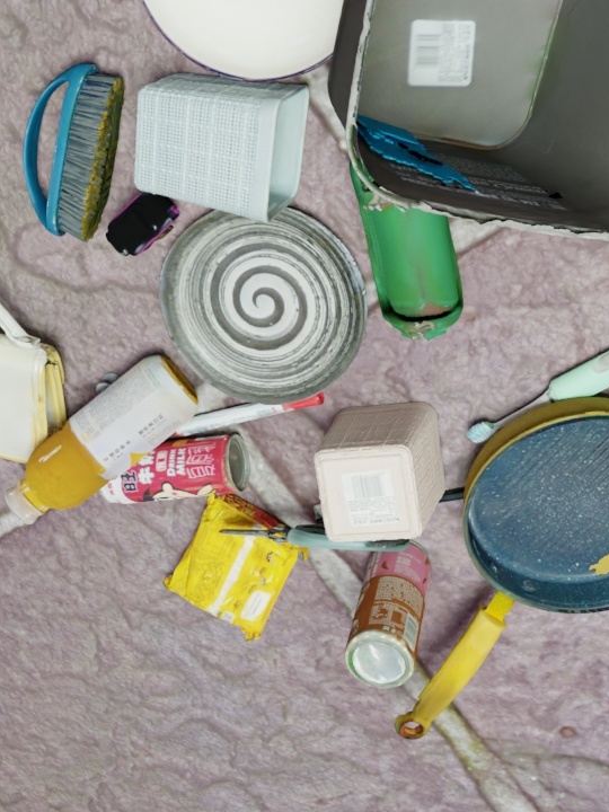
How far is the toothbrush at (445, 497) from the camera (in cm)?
91.8
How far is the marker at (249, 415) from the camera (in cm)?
92.1
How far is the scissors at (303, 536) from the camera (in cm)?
88.9
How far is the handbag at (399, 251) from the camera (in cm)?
76.3
